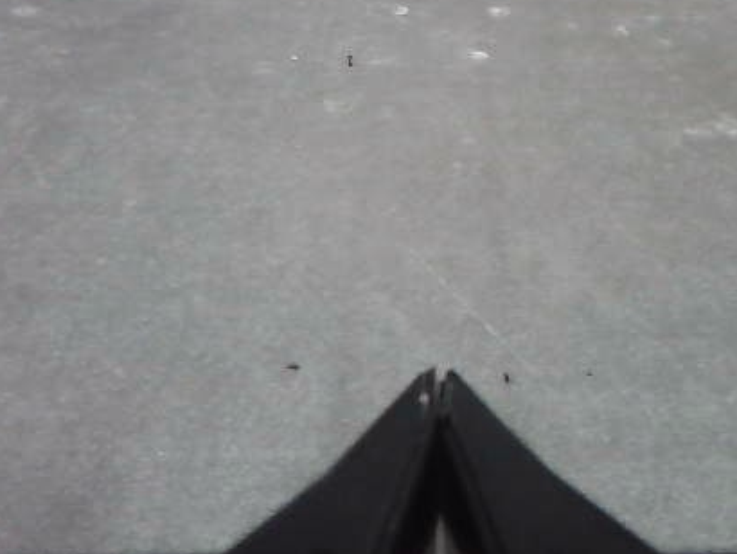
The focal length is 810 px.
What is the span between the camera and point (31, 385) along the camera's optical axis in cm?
28.0

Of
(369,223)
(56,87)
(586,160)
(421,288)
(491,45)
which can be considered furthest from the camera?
(491,45)

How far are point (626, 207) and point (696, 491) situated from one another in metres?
0.147

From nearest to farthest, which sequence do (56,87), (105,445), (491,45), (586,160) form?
(105,445)
(586,160)
(56,87)
(491,45)

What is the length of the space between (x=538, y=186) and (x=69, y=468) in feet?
0.725

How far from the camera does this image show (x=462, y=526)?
0.101 m

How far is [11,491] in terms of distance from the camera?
24.9 cm

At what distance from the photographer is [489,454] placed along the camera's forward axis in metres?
0.101

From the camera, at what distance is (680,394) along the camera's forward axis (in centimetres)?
26.6

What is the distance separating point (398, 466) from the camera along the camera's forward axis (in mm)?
98

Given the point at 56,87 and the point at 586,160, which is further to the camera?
the point at 56,87

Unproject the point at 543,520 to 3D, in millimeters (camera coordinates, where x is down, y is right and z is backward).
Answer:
(25, 18, -85)

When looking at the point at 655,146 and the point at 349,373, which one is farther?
the point at 655,146

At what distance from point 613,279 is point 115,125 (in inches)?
10.06

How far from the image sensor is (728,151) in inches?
15.16

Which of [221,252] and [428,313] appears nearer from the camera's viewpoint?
[428,313]

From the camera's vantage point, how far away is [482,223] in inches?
13.49

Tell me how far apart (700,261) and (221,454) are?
0.197 metres

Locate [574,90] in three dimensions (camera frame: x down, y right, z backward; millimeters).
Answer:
(-103, 114, -439)

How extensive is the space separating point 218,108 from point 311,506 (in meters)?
0.363

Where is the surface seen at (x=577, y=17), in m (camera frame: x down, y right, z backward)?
(-0.171, 0.138, -0.521)

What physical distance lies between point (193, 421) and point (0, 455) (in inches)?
2.18

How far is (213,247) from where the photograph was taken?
0.336 m
